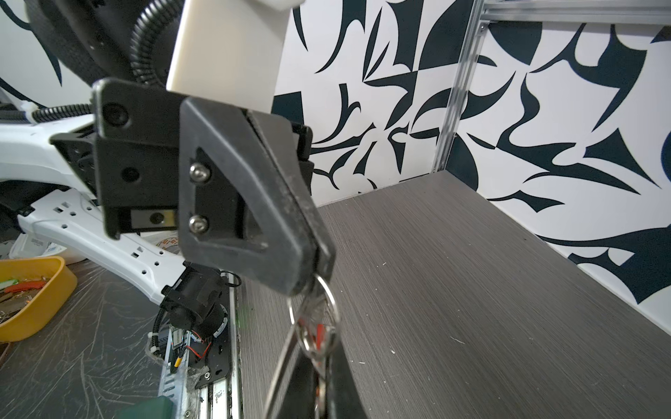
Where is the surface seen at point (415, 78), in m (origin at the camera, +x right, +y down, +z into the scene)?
(0.263, -0.346, 0.646)

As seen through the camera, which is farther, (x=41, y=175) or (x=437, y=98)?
(x=437, y=98)

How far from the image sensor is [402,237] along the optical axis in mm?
592

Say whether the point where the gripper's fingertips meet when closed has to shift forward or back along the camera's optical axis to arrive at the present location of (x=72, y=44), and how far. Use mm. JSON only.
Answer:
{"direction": "forward", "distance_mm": 43}

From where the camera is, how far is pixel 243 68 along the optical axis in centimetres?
11.0

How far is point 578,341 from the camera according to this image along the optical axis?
399 mm

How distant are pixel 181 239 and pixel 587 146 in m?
0.714

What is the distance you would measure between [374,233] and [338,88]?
36.0 cm

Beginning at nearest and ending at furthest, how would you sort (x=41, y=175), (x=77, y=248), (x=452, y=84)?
(x=41, y=175)
(x=77, y=248)
(x=452, y=84)

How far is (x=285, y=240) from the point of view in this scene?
0.063m

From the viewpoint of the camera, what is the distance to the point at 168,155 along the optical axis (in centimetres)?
10.5

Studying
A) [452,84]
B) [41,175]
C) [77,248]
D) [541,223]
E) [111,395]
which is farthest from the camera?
[452,84]

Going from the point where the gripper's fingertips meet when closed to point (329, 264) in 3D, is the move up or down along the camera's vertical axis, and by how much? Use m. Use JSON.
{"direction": "up", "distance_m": 0.037}

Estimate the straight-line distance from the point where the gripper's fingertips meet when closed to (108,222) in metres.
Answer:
0.104

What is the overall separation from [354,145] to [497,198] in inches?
17.21

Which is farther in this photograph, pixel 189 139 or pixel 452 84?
pixel 452 84

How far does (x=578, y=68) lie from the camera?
457 millimetres

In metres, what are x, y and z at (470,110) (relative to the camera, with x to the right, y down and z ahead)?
(0.444, -0.279, 0.690)

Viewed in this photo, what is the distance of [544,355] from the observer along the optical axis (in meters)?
0.387

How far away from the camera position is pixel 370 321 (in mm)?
447

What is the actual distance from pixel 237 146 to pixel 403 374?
1.436 ft

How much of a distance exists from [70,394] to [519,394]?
0.722m

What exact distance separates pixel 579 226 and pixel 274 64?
71.2cm

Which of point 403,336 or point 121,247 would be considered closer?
point 121,247

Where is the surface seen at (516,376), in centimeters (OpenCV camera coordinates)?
(31.0, 24.3, 36.9)

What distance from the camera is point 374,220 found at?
645 millimetres

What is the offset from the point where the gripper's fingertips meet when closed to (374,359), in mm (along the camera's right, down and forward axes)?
(95, 186, 307)
